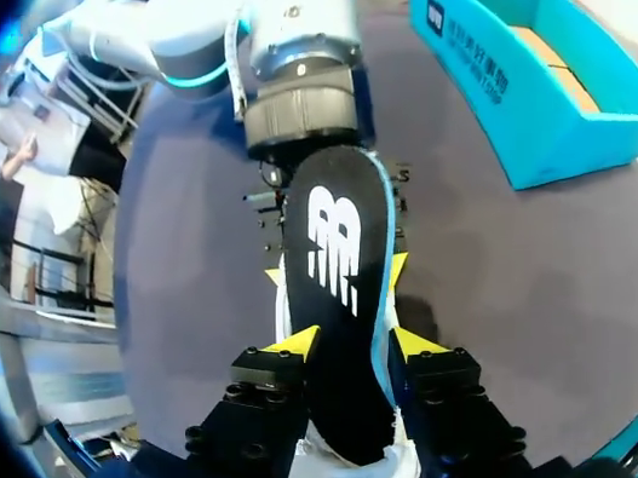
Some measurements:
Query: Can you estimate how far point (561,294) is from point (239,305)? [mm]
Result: ~360 mm
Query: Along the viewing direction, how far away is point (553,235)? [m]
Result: ~0.191 m
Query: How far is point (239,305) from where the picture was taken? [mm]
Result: ~275 mm
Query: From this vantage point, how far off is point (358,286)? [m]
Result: ~0.106 m
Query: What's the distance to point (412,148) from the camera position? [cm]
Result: ~26.2 cm
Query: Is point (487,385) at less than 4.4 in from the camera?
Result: nope
